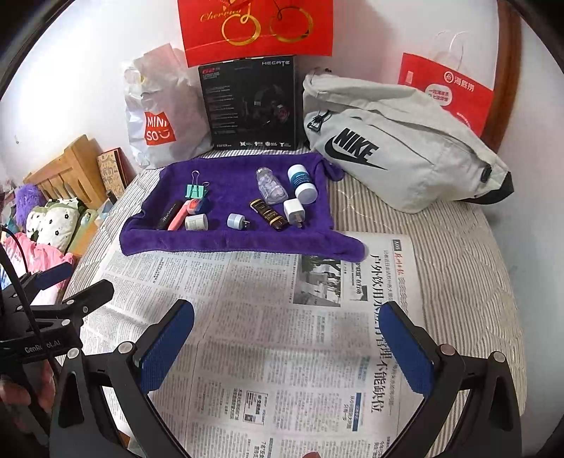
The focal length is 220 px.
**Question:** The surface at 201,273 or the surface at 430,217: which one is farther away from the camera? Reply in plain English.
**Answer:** Looking at the surface at 201,273 and the surface at 430,217, the one further back is the surface at 430,217.

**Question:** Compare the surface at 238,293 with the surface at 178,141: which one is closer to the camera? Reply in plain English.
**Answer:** Checking the surface at 238,293 against the surface at 178,141, the one with less depth is the surface at 238,293.

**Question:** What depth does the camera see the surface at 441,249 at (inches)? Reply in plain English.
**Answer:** The depth of the surface at 441,249 is 11.9 in.

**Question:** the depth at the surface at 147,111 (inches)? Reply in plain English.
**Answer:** The surface at 147,111 lies at roughly 13.8 in from the camera.

